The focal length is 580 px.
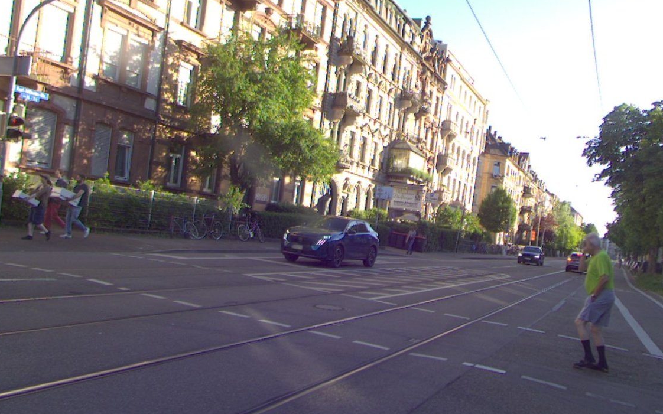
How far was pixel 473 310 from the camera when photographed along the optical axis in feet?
42.6

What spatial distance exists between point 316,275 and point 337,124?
25.1 meters

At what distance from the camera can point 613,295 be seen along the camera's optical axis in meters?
7.32

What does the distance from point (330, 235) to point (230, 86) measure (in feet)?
27.5

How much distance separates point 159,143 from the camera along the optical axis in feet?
89.0

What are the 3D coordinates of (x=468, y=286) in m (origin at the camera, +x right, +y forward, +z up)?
(4.74, 19.65, -2.65)

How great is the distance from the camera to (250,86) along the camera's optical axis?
2474 cm

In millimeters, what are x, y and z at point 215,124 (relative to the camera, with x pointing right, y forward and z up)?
(-5821, 30514, 4036)

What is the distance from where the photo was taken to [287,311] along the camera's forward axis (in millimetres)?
9590

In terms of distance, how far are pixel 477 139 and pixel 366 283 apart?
6530cm

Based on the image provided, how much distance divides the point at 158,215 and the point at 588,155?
3262 cm

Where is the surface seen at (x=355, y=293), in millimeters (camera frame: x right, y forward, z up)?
(582, 13643, -1958)

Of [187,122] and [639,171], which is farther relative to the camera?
[639,171]

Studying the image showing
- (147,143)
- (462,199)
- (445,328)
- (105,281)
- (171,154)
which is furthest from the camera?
(462,199)

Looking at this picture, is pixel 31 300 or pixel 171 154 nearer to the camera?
pixel 31 300

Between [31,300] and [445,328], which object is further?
[445,328]

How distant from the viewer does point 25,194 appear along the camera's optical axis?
1773 centimetres

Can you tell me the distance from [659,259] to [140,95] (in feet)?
110

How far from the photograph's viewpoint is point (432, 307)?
12641 millimetres

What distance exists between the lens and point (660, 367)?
28.5 ft

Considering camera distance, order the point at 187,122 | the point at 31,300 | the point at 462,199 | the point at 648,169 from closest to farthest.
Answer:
the point at 31,300
the point at 187,122
the point at 648,169
the point at 462,199

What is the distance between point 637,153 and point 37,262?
39486 millimetres

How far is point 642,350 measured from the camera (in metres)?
10.2
